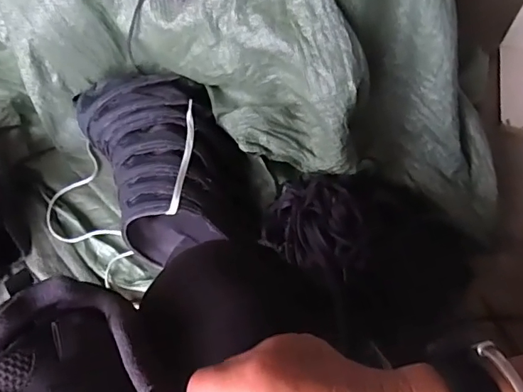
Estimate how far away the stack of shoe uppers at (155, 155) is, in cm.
76.2
